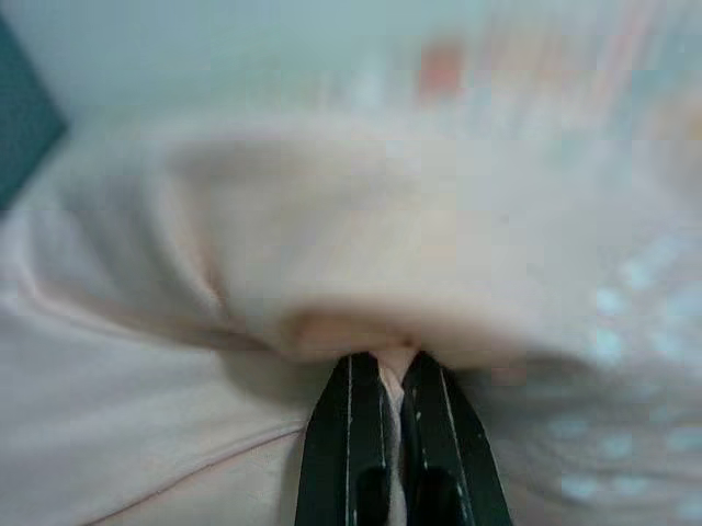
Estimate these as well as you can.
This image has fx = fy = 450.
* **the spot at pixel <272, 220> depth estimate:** 9 cm.
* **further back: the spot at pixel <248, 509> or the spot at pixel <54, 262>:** The spot at pixel <54, 262>.
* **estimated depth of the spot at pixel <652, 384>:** 8 cm.
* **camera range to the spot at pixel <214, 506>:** 9 cm.
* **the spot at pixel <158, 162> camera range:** 10 cm.
